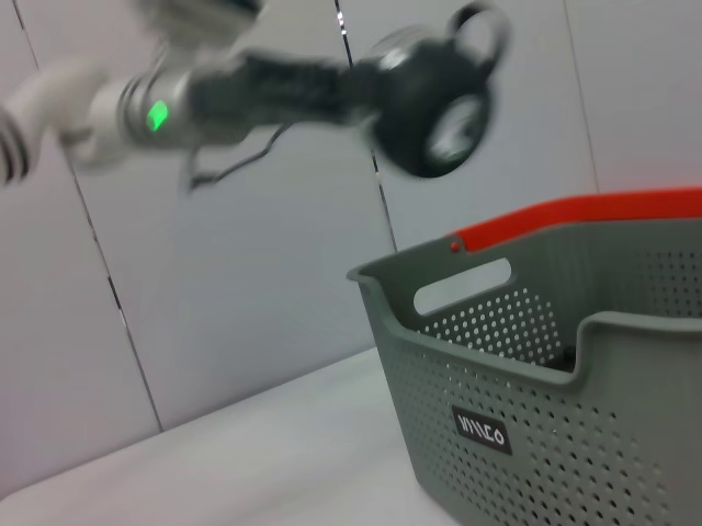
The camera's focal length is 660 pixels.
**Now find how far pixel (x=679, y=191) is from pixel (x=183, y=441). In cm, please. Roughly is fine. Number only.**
61

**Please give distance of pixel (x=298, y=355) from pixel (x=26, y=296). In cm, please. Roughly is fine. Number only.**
35

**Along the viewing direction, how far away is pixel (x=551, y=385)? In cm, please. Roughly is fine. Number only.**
34

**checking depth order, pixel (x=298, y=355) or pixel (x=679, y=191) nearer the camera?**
pixel (x=679, y=191)

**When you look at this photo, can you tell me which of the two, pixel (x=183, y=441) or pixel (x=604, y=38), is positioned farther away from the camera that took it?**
pixel (x=183, y=441)

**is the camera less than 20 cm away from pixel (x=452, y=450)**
no

